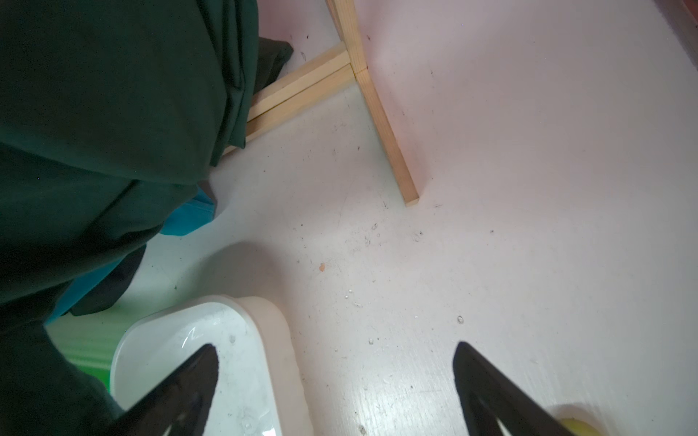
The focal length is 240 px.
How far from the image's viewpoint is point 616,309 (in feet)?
0.580

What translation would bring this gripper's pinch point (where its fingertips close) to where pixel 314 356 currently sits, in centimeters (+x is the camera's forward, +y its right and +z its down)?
(14.0, -2.3, 7.5)

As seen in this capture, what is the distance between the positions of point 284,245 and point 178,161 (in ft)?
0.414

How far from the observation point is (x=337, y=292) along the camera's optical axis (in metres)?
0.236

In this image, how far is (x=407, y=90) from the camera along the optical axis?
23.9cm

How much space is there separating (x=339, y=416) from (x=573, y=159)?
0.933 feet

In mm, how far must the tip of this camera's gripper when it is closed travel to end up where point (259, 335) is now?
110

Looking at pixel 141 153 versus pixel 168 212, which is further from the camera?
pixel 168 212

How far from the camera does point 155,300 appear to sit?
300 mm

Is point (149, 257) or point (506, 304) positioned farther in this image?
point (149, 257)

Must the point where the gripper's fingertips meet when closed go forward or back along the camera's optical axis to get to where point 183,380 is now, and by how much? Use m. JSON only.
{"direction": "back", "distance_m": 0.025}

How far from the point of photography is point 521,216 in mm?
200

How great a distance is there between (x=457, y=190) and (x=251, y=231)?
0.703 feet

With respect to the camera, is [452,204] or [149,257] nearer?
[452,204]

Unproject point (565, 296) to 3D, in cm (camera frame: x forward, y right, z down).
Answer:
(18.6, 17.5, 5.6)

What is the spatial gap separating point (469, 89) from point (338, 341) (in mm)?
250

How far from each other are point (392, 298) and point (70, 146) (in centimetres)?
22.3

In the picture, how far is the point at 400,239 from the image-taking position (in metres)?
0.225

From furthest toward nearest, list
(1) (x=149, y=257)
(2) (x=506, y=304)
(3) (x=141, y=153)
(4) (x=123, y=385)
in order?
(1) (x=149, y=257) → (4) (x=123, y=385) → (2) (x=506, y=304) → (3) (x=141, y=153)

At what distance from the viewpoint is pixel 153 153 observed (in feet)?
0.466

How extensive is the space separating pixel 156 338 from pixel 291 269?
0.145m

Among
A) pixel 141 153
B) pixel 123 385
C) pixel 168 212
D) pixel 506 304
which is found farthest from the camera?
pixel 123 385

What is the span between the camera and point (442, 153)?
22.3 centimetres

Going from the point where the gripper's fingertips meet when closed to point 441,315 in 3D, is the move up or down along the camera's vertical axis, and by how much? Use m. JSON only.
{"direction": "down", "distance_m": 0.028}

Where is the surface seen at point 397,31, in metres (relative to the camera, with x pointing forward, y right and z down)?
(0.250, 0.062, -0.178)

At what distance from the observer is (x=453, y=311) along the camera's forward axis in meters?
0.206

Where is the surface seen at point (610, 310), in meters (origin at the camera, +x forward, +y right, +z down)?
(0.178, 0.199, 0.063)
